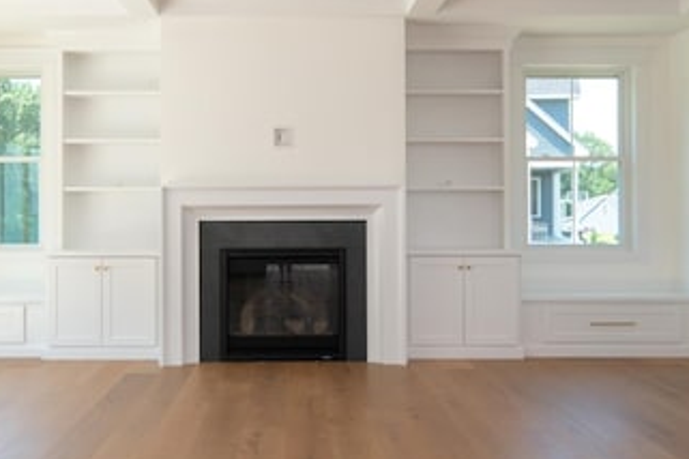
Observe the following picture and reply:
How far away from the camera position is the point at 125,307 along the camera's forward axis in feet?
16.2

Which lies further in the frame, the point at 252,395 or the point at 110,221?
the point at 110,221

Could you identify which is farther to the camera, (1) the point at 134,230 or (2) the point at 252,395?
(1) the point at 134,230

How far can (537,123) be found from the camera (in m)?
5.72

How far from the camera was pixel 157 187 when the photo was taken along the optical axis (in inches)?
203

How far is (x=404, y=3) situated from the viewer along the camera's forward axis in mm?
4699

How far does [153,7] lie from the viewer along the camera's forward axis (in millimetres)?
4418

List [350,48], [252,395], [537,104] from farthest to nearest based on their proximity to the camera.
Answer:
1. [537,104]
2. [350,48]
3. [252,395]

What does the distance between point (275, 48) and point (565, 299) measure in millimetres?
2758

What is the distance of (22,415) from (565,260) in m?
4.07

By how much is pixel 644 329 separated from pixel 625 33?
2241mm

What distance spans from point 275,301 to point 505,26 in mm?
2627

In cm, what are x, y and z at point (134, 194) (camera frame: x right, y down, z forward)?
(-165, -28, 533)

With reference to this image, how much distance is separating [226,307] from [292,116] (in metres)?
1.44

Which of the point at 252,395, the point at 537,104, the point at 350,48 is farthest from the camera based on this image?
the point at 537,104

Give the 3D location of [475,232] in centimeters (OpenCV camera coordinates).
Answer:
(100, 2, 550)

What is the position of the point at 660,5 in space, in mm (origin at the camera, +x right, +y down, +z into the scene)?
(2123, -1524, 4794)

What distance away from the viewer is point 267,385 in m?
4.31

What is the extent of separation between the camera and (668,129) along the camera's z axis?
222 inches

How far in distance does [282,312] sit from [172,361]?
2.79 feet

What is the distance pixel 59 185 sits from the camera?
199 inches

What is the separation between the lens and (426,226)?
546cm

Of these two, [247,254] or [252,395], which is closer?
[252,395]
